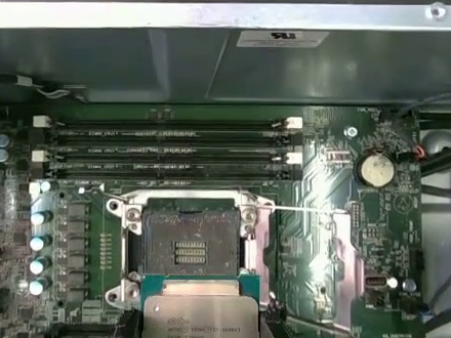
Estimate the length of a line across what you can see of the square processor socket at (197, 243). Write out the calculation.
True size ~ 5.9 cm
Endpoints: (141, 243), (239, 243)
Apparent size = 239 - 141 = 98 px
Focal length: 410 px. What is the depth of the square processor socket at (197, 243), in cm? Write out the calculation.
Depth = focal length * true size / apparent size = 410 * 5.9 / 98 = 24.7 cm
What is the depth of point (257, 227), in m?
0.24
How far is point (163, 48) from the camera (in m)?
0.16
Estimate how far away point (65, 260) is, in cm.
24.9
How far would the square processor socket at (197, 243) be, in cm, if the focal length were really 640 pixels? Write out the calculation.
Depth = focal length * true size / apparent size = 640 * 5.9 / 98 = 38.5 cm
